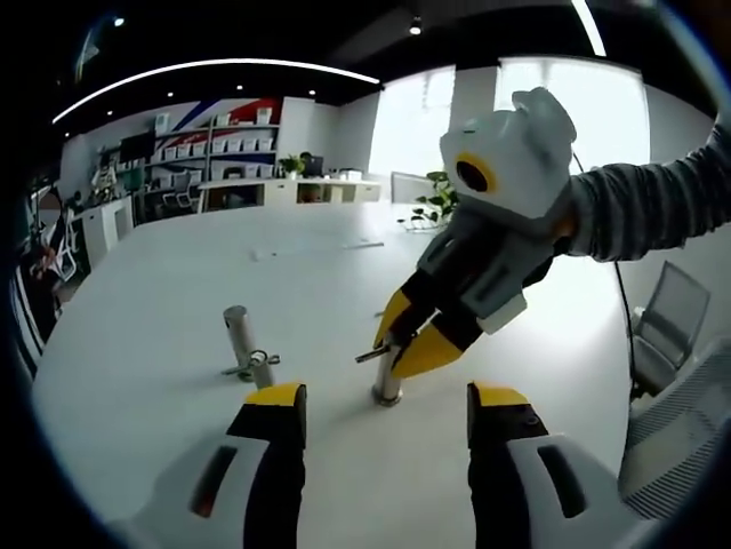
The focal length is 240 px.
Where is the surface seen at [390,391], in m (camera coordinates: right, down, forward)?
(0.007, 0.086, 0.174)

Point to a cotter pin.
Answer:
(372,355)

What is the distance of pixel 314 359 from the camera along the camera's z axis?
0.704 feet

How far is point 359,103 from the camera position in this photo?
13.731 ft

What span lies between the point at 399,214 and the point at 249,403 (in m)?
0.989

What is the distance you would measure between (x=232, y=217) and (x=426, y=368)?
0.796 meters

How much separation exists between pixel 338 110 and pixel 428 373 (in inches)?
244.64

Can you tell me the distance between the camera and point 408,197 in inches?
66.72

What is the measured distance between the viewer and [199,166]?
3.405 metres

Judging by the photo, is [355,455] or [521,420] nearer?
[521,420]

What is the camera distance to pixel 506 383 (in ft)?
0.680

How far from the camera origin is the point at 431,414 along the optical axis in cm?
17.3

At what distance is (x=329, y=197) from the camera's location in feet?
11.482

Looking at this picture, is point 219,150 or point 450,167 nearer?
point 450,167

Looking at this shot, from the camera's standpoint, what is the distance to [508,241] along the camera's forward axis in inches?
5.38

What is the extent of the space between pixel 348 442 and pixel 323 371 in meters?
0.074

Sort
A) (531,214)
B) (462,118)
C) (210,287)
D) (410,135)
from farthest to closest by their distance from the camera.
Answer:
(410,135)
(462,118)
(210,287)
(531,214)

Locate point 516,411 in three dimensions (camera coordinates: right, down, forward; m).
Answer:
(0.054, 0.052, 0.075)
